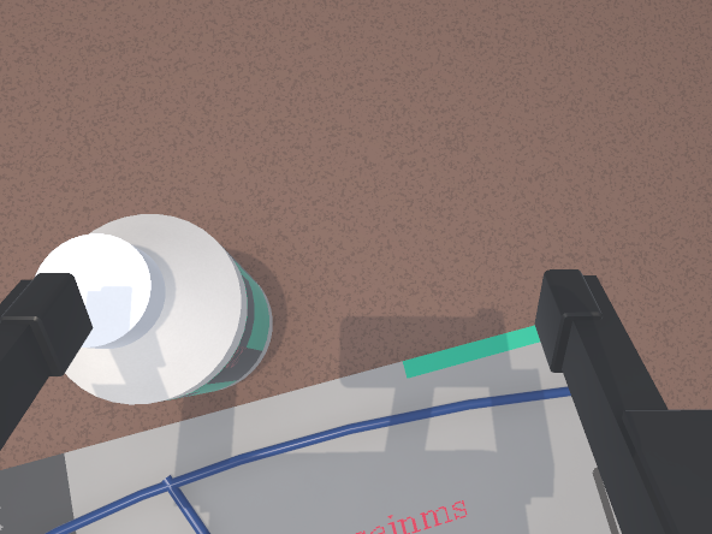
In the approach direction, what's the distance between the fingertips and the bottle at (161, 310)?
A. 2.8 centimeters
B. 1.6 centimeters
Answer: A. 2.8 centimeters
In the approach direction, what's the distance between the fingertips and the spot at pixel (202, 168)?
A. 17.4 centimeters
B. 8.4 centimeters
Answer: A. 17.4 centimeters
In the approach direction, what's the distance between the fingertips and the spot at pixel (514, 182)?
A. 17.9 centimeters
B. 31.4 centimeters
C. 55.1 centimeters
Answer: A. 17.9 centimeters
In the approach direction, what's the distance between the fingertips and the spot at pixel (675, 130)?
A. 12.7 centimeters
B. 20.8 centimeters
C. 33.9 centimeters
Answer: B. 20.8 centimeters
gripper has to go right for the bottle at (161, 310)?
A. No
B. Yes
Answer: A. No
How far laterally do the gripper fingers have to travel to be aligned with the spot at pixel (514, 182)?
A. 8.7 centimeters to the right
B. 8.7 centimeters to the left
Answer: A. 8.7 centimeters to the right
